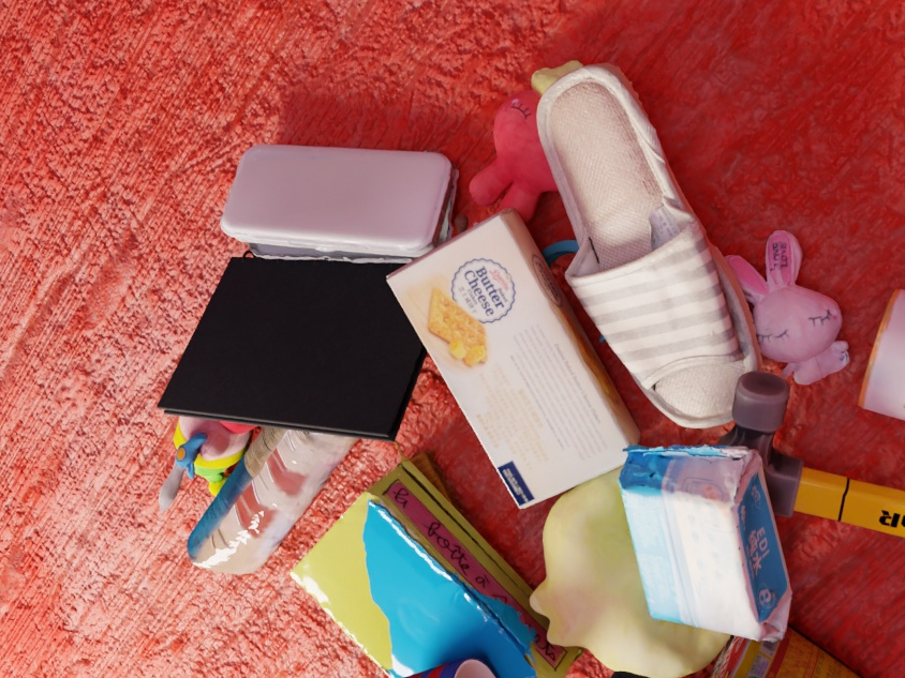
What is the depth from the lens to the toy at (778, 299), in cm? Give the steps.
Opposite edges: (771, 233), (834, 373)
Physical size across the view ≈ 10.8 cm
Apparent size = √((834 − 771)² + (373 − 233)²) = 154 px
Focal length ≈ 980 px
Depth = focal length × physical size / apparent size = 980 × 10.8 / 154 = 68.7 cm
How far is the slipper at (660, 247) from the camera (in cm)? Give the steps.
Opposite edges: (547, 86), (727, 424)
Physical size across the view ≈ 27.0 cm
Apparent size = √((727 − 547)² + (424 − 86)²) = 383 px
Depth = focal length × physical size / apparent size = 980 × 27.0 / 383 = 69.1 cm
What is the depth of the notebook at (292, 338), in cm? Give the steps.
Opposite edges: (180, 357), (425, 355)
Physical size across the view ≈ 20.6 cm
Apparent size = √((425 − 180)² + (357 − 355)²) = 245 px
Depth = focal length × physical size / apparent size = 980 × 20.6 / 245 = 82.4 cm
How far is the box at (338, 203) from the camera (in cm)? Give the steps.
Opposite edges: (227, 199), (452, 209)
Physical size across the view ≈ 19.0 cm
Apparent size = √((452 − 227)² + (209 − 199)²) = 225 px
Depth = focal length × physical size / apparent size = 980 × 19.0 / 225 = 82.8 cm
